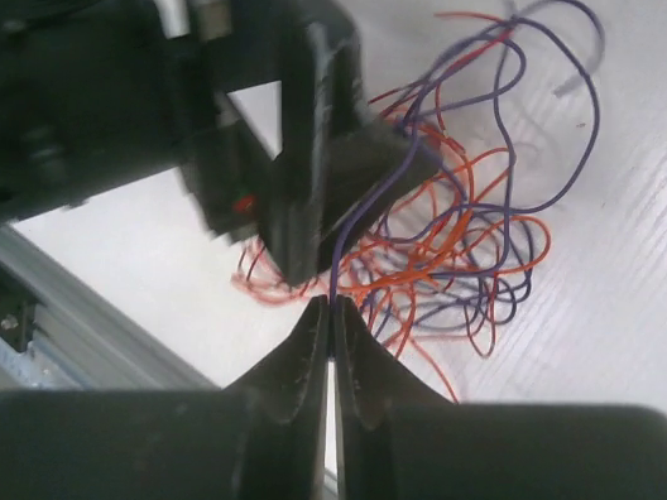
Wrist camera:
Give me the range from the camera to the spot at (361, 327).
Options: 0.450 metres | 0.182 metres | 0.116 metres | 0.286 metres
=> 0.116 metres
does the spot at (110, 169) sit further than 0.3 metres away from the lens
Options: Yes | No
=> No
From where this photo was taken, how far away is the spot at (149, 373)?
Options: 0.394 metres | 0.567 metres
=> 0.394 metres
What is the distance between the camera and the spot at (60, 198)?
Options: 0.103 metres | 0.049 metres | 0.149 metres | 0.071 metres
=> 0.149 metres
